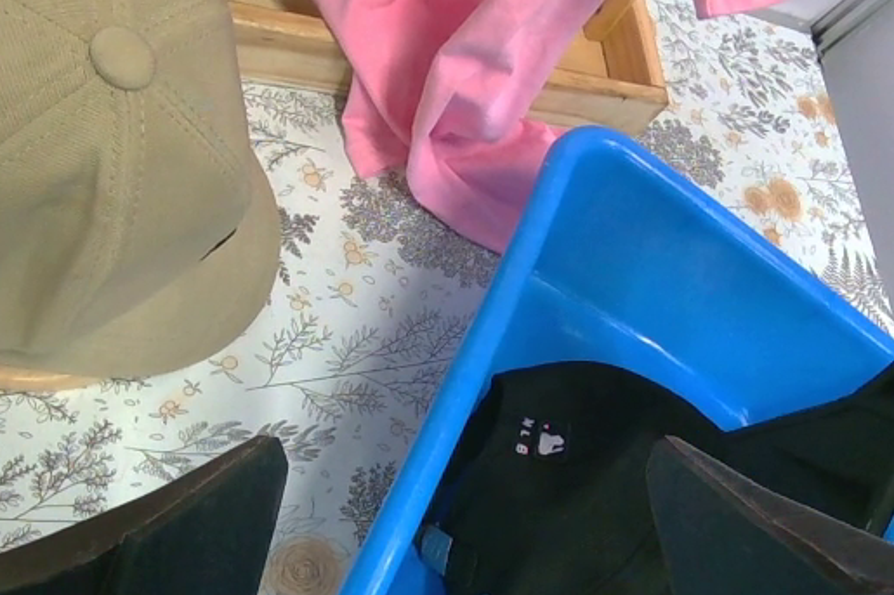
Seen from the wrist camera, if a straight sideways move brings the gripper against the tan cap near (101, 226), which side of the tan cap near (101, 226), left or right, gets touched?
(A) left
(B) right
-> (B)
Would cropping away the right half of this picture keep the tan cap near (101, 226) in view?
(A) no
(B) yes
-> (B)
